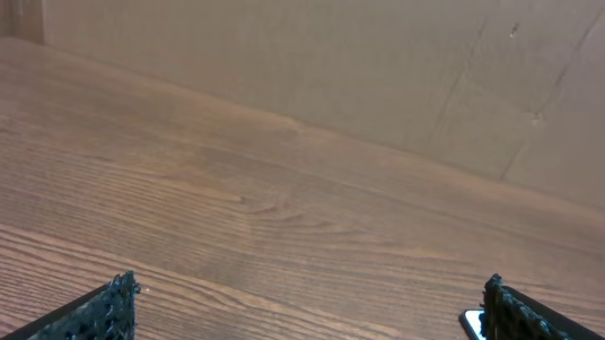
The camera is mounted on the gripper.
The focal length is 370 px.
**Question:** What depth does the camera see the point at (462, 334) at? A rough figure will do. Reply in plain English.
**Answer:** The range from the camera to the point at (462, 334) is 32 cm.

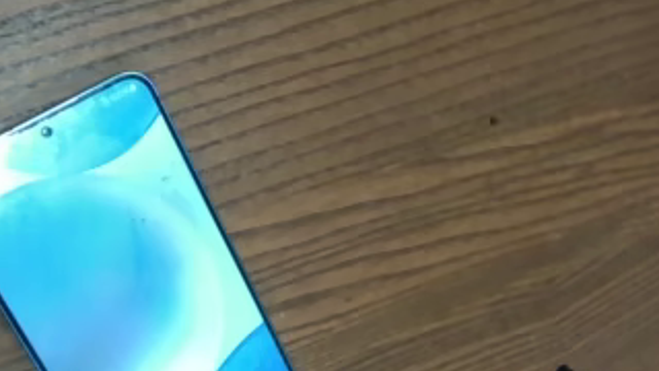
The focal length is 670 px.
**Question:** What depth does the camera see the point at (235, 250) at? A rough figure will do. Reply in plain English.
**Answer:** The range from the camera to the point at (235, 250) is 24 cm.

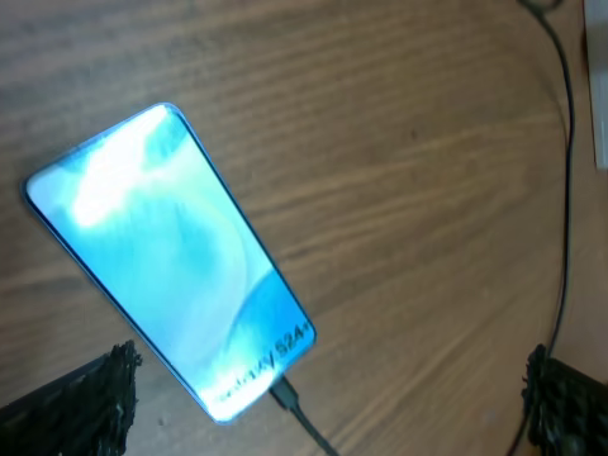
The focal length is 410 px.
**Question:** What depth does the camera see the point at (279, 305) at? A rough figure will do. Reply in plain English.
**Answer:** The range from the camera to the point at (279, 305) is 24 cm.

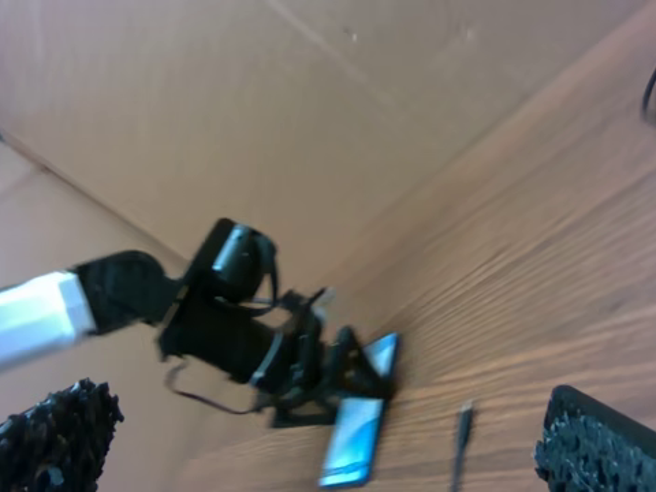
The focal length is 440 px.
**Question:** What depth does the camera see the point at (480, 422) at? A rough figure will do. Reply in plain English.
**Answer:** The range from the camera to the point at (480, 422) is 32 cm.

